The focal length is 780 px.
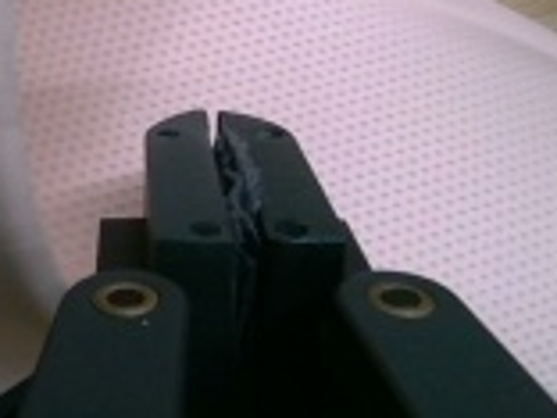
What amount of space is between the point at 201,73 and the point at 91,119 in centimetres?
1.9

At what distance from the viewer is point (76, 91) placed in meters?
0.112

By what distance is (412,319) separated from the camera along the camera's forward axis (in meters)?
0.073

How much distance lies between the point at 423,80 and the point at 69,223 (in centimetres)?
6.7

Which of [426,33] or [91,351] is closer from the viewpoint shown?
[91,351]

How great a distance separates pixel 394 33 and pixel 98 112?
5.7cm

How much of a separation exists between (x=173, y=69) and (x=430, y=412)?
0.073m

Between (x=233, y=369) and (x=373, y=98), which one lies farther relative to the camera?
(x=373, y=98)

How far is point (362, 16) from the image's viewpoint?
0.135m

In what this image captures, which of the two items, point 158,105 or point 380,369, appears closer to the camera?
point 380,369

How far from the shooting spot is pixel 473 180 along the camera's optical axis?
127mm

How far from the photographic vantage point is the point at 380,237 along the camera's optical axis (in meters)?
0.118

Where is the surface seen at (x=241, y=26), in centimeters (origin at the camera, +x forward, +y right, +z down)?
(12.3, -0.6, -2.9)

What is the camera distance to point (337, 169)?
12.0 cm

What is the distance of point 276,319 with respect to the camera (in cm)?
8.2

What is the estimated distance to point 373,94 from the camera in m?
0.127

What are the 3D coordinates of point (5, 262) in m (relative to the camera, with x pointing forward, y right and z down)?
(0.078, -0.029, 0.006)

